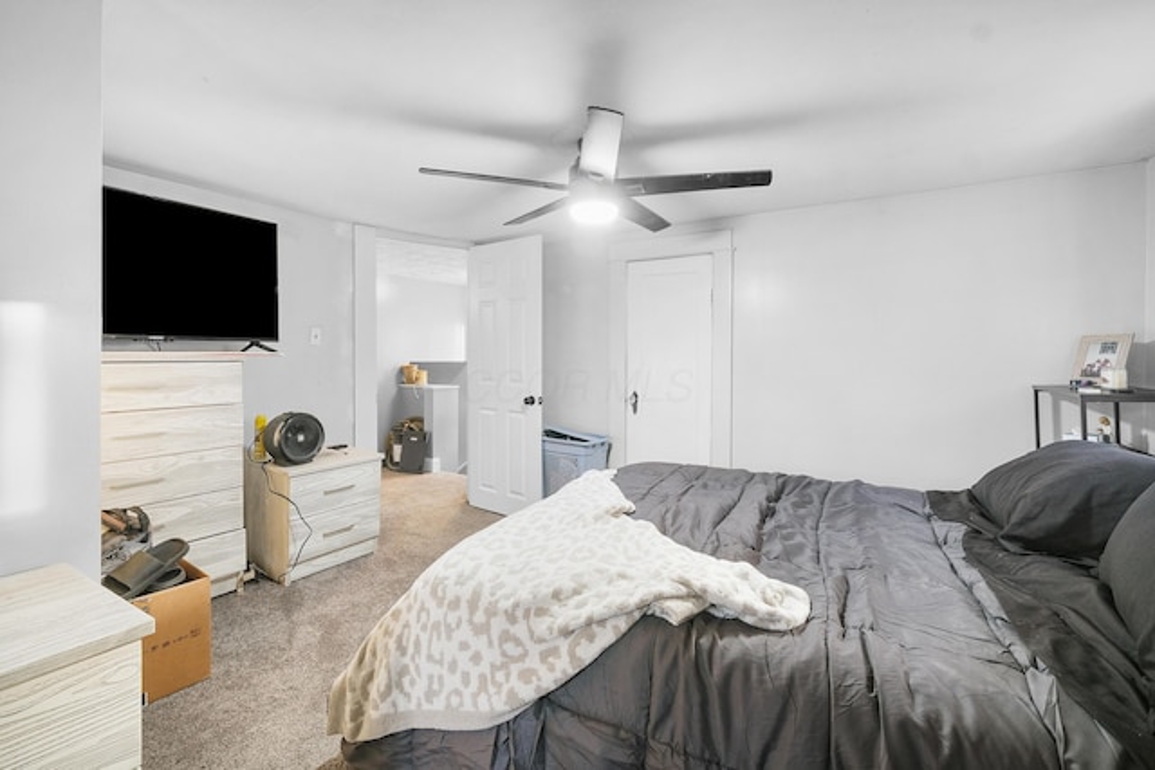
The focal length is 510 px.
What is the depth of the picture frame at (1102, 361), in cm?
259.2
